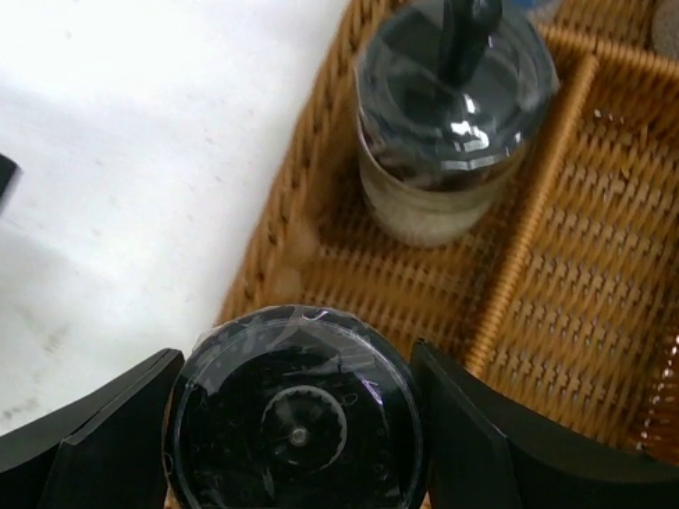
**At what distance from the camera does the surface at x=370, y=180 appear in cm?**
Close to 21.7 centimetres.

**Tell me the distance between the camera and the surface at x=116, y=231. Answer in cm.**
30.6 centimetres, roughly.

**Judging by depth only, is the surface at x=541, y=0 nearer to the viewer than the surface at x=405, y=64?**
No.

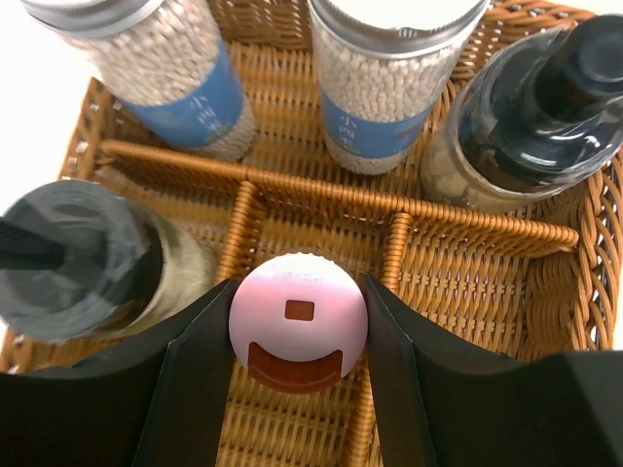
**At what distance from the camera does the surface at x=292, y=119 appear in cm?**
Close to 26.3 centimetres.

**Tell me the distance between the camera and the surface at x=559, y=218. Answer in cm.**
21.2 centimetres, roughly.

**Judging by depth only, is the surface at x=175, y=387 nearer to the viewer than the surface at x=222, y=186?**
Yes.

